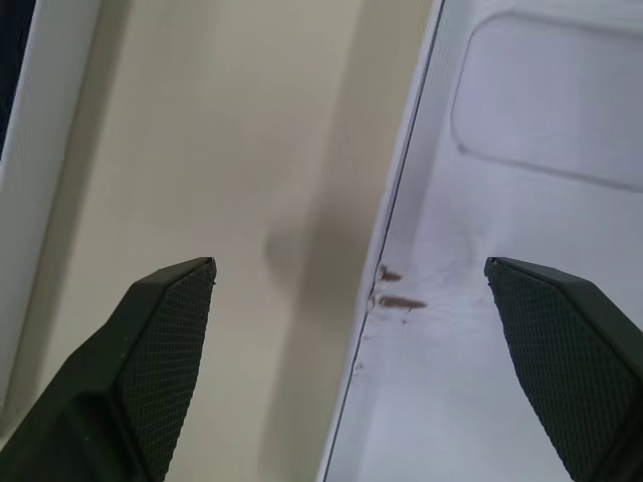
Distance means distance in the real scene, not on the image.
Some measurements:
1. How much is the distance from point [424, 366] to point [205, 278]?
Approximately 6.5cm
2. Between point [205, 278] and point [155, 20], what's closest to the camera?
Point [205, 278]
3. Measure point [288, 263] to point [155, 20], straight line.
Approximately 8.7cm
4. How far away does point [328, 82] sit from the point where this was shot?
Approximately 11.9cm
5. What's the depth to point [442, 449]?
Approximately 11.1cm
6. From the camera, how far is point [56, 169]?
Approximately 12.7cm
